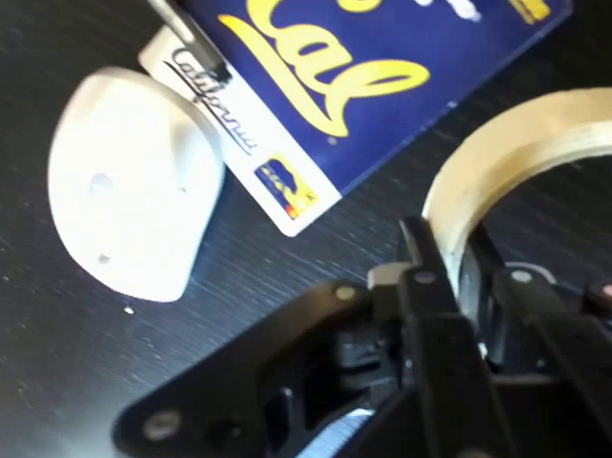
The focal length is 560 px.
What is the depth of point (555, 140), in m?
0.142
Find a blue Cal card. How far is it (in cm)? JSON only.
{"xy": [365, 20], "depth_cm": 19.7}
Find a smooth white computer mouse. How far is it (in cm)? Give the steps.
Position in the image: (134, 162)
Opposite edges: (49, 154), (212, 211)
Size in the image = √((212 - 49)² + (211 - 154)²) = 173 px
True size ≈ 6.5 cm
Distance = focal length × true size / size in the image = 560 × 6.5 / 173 = 21.0 cm
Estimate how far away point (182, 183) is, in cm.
21.1
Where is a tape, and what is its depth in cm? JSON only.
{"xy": [569, 127], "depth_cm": 14.1}
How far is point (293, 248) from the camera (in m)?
0.235
